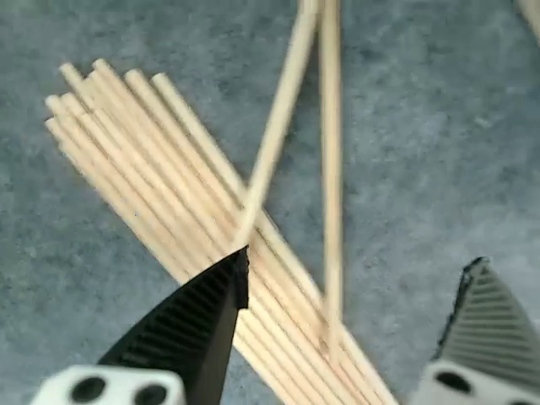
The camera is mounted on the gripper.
Q1. Depth to pixel (x=143, y=244), please. Reply in plain English.
A1. I'd say 164 millimeters.

Q2. pixel (x=387, y=289) vs pixel (x=397, y=77), which is further away
Reply in plain English.
A2. I think pixel (x=387, y=289).

Q3. Could you tell me how far apart pixel (x=376, y=321) and pixel (x=215, y=140) really are? Reply in plain English.
A3. Approximately 101 millimeters.

Q4. How far is pixel (x=215, y=140) from me, looking through this camera? Reply in plain English.
A4. I'd say 146 millimeters.

